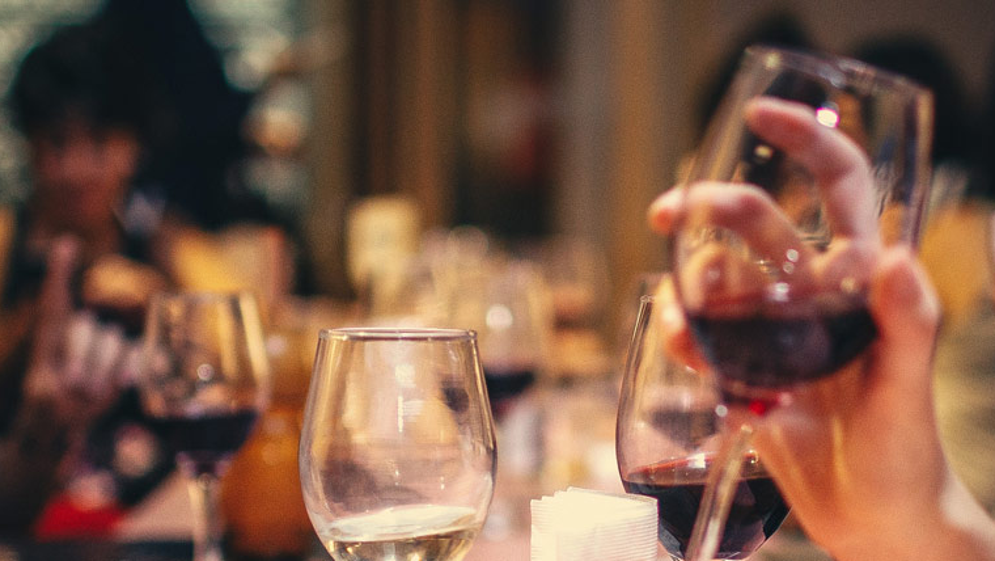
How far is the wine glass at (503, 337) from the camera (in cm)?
136.0
